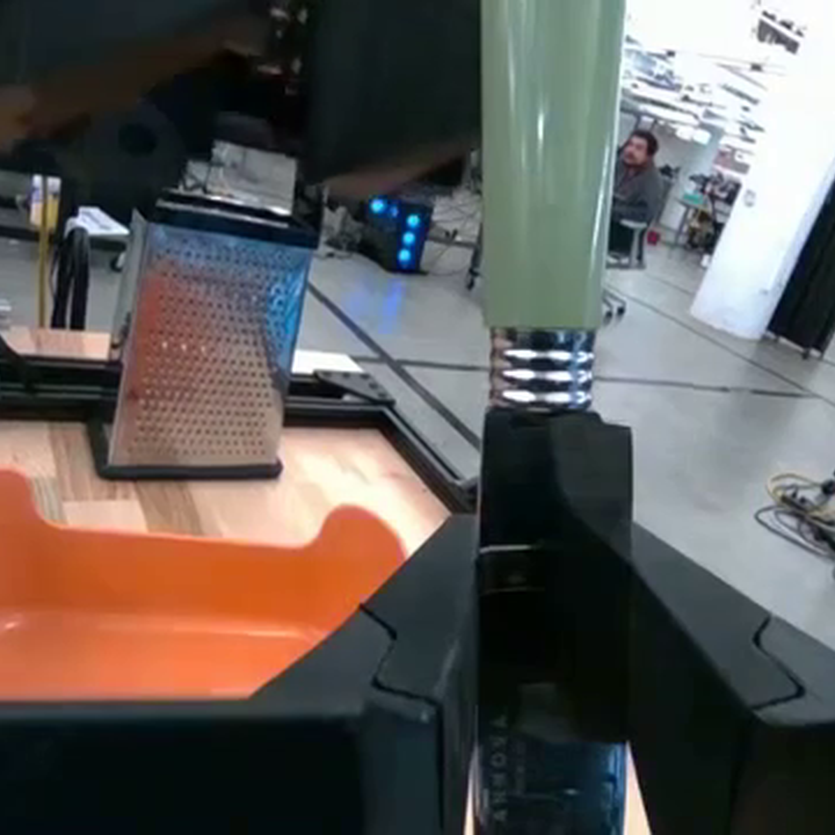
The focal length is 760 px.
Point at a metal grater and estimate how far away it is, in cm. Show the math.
Pixel: (205, 337)
Edge pixels: (188, 475), (226, 209)
Size in pixels = √((226 − 188)² + (475 − 209)²) = 269 px
Actual size ≈ 18.7 cm
Depth = focal length × actual size / size in pixels = 760 × 18.7 / 269 = 52.8 cm
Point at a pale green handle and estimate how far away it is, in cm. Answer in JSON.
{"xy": [555, 161], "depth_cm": 8.0}
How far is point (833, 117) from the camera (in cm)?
494.6
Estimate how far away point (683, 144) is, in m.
5.69
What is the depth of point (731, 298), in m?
5.40
